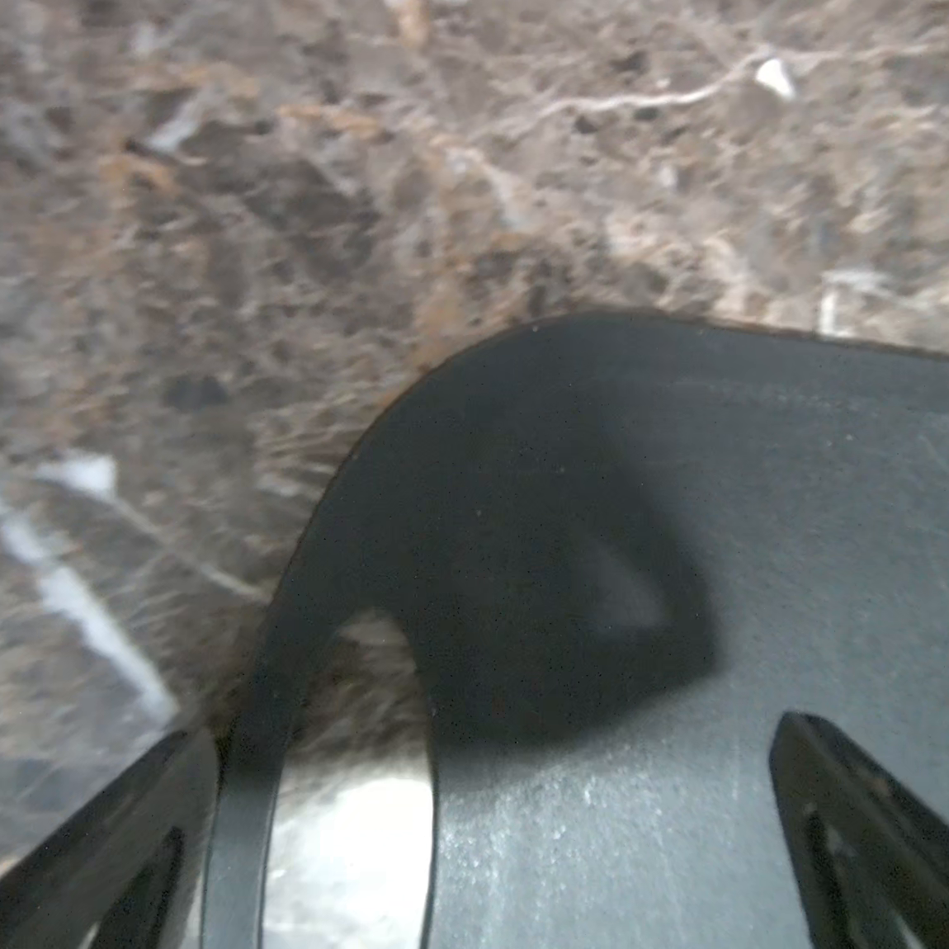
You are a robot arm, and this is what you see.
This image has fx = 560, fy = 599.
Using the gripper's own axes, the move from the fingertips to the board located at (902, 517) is 8.6 cm to the right, 2.3 cm up and 3.3 cm forward.
